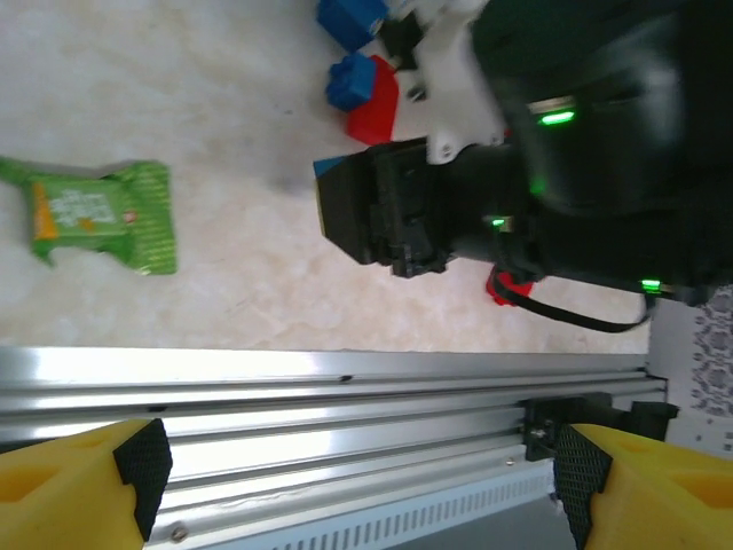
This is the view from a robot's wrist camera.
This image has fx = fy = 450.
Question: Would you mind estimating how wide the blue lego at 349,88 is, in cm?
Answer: 3.5 cm

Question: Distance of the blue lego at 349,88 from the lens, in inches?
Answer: 12.9 in

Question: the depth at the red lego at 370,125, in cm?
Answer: 34.8 cm

